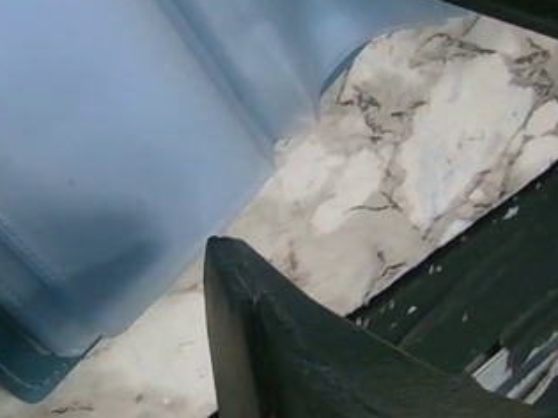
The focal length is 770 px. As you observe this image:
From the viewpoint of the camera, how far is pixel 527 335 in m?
0.28

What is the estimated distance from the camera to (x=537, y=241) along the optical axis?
0.27 metres

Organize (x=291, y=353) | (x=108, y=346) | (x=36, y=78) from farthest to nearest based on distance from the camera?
(x=108, y=346)
(x=36, y=78)
(x=291, y=353)

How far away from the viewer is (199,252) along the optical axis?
0.18 m

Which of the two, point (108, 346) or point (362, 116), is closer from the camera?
point (108, 346)

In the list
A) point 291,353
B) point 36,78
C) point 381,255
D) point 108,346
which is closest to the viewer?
point 291,353

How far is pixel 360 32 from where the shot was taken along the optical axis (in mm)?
191

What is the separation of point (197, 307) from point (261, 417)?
0.09 meters

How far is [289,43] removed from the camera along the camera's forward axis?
0.581ft

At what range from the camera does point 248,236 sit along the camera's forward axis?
19.5 centimetres

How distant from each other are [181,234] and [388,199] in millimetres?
75

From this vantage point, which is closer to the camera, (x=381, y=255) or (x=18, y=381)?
(x=18, y=381)

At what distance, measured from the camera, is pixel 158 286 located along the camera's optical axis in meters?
0.17

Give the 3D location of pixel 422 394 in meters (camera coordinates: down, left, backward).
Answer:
(0.018, -0.013, -0.079)

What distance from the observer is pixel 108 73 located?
148 millimetres

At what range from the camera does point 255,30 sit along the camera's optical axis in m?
0.17

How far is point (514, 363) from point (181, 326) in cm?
13.7

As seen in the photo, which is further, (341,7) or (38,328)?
(341,7)

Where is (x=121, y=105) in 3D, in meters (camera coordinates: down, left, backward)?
(-0.021, 0.032, -0.152)

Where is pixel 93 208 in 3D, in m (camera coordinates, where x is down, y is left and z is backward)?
(0.000, 0.038, -0.154)

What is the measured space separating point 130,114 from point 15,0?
0.109 ft

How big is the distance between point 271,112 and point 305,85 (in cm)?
1.1
